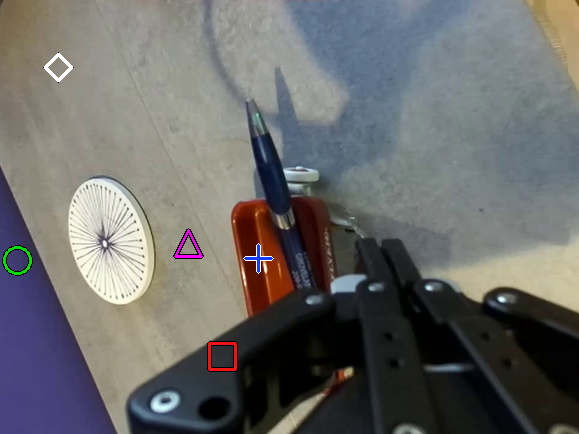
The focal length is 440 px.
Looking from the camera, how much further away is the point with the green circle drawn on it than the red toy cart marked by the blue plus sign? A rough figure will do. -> 21 cm
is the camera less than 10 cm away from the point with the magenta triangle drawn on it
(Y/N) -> N
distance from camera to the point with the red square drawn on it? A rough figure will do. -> 10 cm
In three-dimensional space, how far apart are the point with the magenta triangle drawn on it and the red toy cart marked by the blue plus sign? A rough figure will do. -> 11 cm
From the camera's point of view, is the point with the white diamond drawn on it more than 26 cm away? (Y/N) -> Y
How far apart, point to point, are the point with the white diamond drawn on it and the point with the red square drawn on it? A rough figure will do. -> 36 cm
